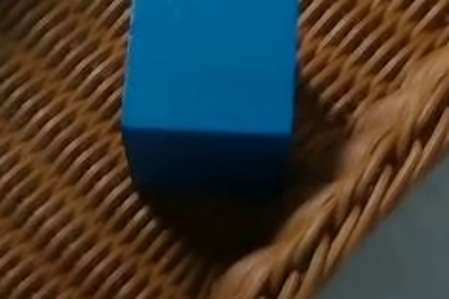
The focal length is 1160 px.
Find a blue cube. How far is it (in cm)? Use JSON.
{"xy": [212, 61], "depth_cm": 33.8}
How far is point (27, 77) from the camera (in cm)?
40.3
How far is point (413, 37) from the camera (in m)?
0.395
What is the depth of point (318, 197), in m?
0.338
